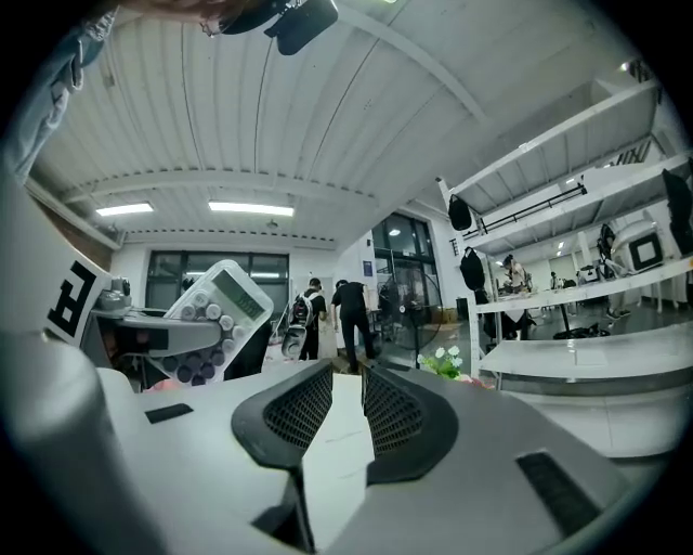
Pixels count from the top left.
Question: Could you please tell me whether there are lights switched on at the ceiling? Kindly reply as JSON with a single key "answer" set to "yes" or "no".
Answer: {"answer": "yes"}

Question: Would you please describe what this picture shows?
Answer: A fisheye view from a gripper shows a white calculator with round buttons at the left, people standing in a large indoor room, and white shelves on the right.

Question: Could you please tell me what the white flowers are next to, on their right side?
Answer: The white shelves

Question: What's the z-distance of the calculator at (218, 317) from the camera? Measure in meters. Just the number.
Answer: 0.15

